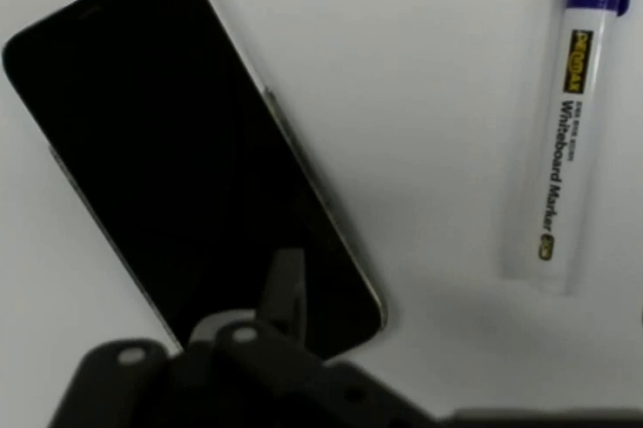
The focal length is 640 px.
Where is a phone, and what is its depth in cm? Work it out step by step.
Pixel: (182, 150)
Edges: (107, 238), (289, 128)
Apparent size = sqrt((289 - 107)^2 + (238 - 128)^2) = 213 px
Actual size: about 7.4 cm
Depth = focal length * actual size / apparent size = 640 * 7.4 / 213 = 22.2 cm
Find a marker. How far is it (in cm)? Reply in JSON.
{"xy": [581, 90], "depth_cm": 20.5}
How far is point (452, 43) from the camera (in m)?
0.210
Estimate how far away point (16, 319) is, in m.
0.235
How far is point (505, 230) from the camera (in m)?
0.225
